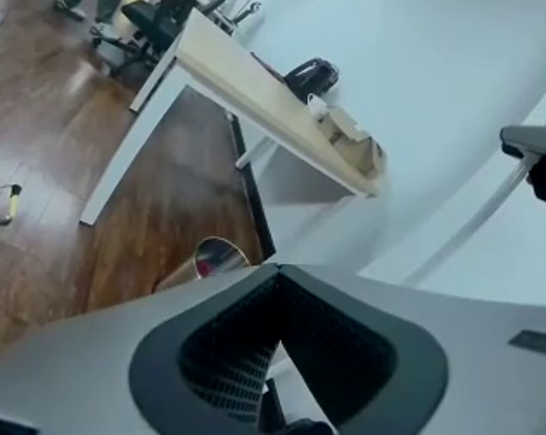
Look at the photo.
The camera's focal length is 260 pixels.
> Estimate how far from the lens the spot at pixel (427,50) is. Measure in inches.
about 42.3 in
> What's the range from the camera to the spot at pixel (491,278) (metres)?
about 0.578 m
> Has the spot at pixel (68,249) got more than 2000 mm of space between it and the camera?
nope
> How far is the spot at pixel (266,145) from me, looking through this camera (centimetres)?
about 190.8 cm
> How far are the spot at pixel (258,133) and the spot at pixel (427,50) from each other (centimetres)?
about 142.9 cm
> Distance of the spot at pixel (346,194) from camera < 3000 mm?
yep
